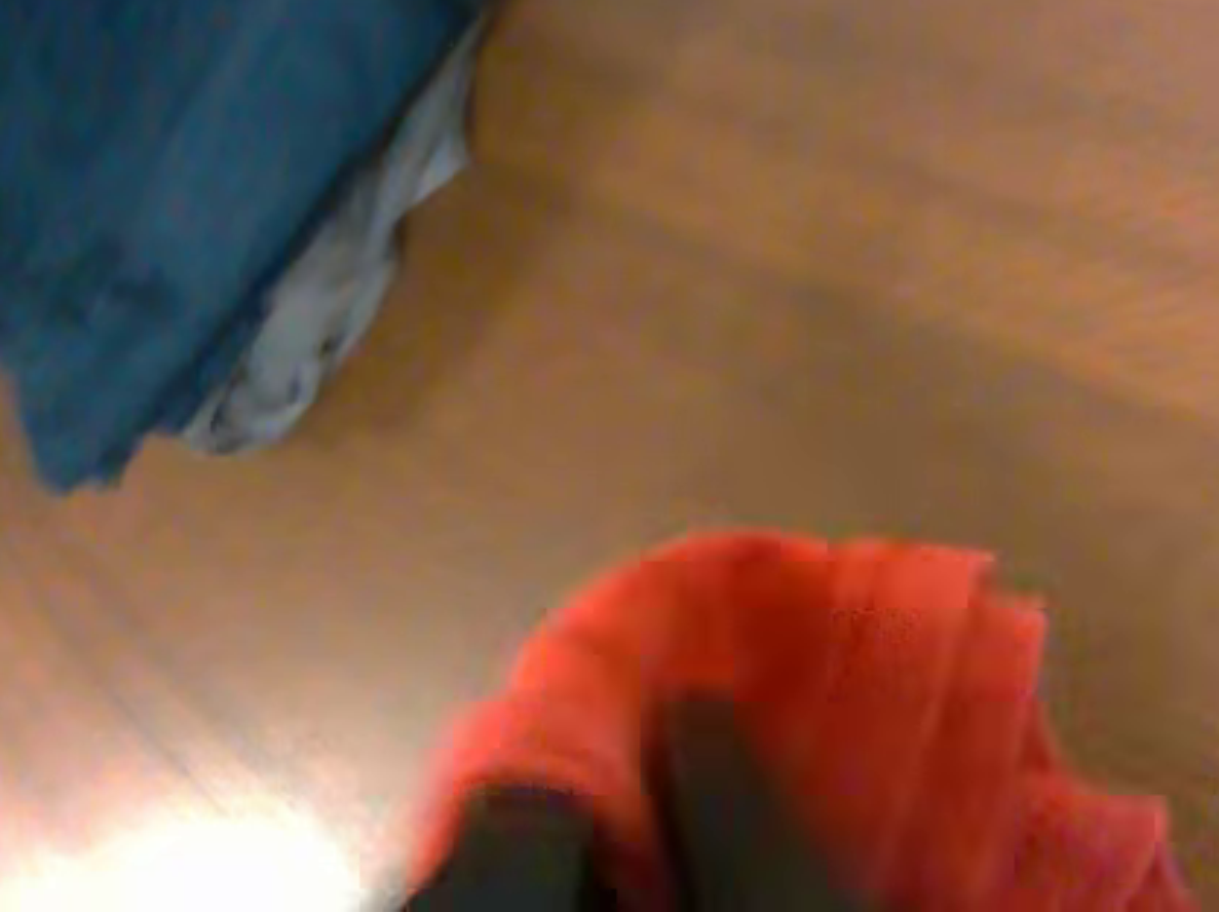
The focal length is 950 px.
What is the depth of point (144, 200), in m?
0.356
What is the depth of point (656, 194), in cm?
34.0
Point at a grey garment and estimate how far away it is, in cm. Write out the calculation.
Pixel: (334, 302)
Opposite edges: (213, 451), (466, 112)
Span in the image = sqrt((466 - 213)**2 + (451 - 112)**2) = 423 px
Physical span ~ 16.5 cm
Distance = focal length * physical span / span in the image = 950 * 16.5 / 423 = 37.1 cm
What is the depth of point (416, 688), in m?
0.320
